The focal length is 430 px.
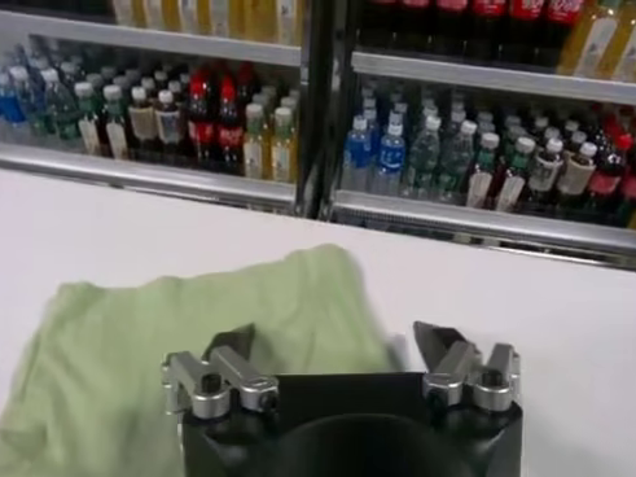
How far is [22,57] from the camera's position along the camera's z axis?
45.81 inches

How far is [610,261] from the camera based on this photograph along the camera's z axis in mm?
1018

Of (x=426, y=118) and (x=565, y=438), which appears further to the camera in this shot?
(x=426, y=118)

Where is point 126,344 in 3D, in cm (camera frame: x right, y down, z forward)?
(-9.6, 5.3, 21.6)

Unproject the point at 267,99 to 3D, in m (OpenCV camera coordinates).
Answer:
(-0.124, -0.343, 1.067)

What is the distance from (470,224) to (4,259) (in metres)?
0.935

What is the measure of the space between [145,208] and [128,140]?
912mm

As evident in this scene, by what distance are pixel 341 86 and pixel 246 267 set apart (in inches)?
28.23

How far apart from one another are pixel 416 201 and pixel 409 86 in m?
0.322

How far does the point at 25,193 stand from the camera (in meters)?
0.310

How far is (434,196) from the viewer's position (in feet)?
3.467

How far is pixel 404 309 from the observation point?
0.246 metres

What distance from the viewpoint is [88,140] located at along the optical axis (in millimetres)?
1119

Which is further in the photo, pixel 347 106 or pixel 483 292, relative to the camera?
pixel 347 106

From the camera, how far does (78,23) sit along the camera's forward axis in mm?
940

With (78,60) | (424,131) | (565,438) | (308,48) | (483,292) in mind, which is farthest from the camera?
(78,60)

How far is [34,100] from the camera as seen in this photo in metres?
1.084
